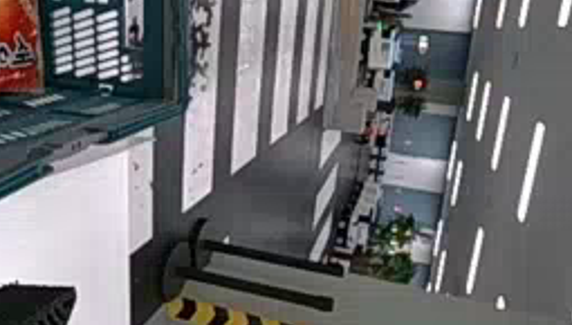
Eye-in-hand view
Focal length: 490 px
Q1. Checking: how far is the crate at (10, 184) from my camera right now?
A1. 0.26 metres

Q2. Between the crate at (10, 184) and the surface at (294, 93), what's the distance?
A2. 4.66 metres

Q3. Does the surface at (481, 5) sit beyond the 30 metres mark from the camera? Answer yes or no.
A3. no

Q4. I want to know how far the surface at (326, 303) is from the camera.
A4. 2.45 metres

